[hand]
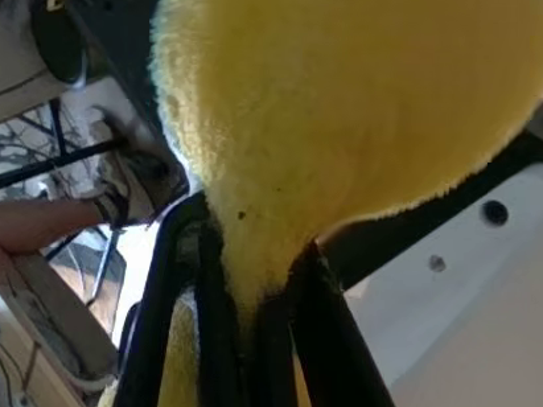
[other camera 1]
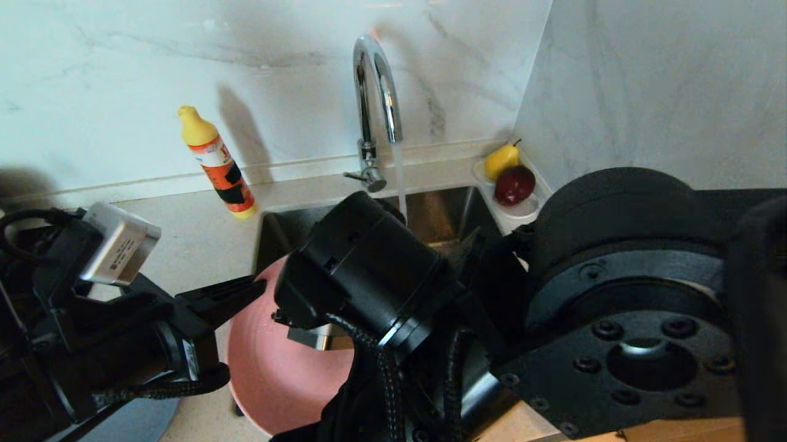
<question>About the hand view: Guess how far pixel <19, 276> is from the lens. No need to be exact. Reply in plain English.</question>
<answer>Approximately 200 centimetres.</answer>
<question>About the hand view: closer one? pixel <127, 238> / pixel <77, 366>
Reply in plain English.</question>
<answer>Pretty sure it's pixel <77, 366>.</answer>
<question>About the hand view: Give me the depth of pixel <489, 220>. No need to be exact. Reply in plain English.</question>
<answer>About 33 centimetres.</answer>
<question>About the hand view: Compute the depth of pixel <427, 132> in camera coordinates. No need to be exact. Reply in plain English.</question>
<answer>Around 13 centimetres.</answer>
